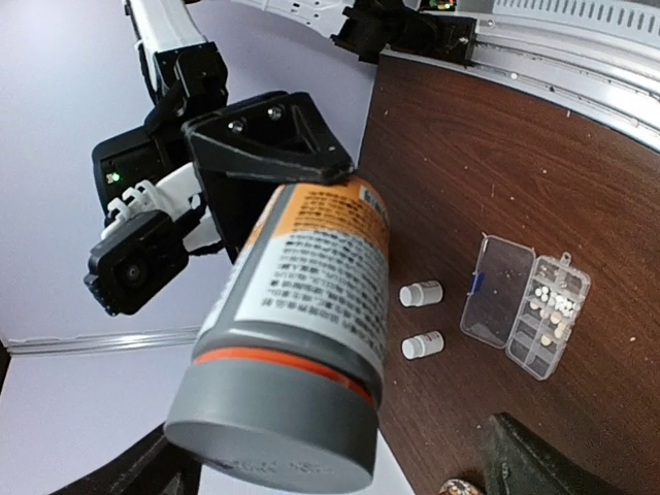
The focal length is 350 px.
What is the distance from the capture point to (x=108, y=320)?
0.770m

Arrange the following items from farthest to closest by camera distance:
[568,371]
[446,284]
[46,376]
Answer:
[46,376], [446,284], [568,371]

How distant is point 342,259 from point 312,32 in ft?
2.120

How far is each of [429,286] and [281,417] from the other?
0.455 meters

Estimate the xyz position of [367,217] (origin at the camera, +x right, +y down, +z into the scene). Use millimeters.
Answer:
(9, -14, 116)

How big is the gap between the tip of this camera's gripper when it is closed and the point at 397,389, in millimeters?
589

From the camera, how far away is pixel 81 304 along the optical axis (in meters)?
0.713

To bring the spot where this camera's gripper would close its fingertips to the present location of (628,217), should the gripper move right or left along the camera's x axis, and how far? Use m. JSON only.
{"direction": "right", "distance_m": 0.261}

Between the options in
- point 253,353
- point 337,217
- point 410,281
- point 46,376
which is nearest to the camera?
point 253,353

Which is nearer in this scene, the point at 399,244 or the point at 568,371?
the point at 568,371

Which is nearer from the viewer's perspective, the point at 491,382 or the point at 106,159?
the point at 106,159

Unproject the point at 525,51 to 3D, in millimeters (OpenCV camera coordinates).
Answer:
(211, -236, 308)

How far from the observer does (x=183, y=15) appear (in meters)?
0.264

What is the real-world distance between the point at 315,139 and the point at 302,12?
0.359m

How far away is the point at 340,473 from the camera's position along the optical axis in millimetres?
67

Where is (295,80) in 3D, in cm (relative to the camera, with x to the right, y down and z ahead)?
(-8.7, -34.9, 62.2)

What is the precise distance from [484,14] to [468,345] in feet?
1.479

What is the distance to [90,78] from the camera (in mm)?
461

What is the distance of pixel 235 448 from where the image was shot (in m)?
0.065

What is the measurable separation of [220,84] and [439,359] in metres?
0.477

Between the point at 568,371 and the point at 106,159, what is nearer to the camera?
the point at 106,159

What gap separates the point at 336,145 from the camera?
0.428 ft

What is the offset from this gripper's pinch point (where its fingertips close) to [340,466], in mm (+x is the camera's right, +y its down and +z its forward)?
(-1, -9, -29)

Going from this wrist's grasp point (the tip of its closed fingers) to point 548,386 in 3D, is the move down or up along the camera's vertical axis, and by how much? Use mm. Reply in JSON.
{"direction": "down", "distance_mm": 94}

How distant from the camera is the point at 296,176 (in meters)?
0.123

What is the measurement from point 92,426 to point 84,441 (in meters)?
0.046

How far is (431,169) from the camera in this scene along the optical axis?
1.631 feet
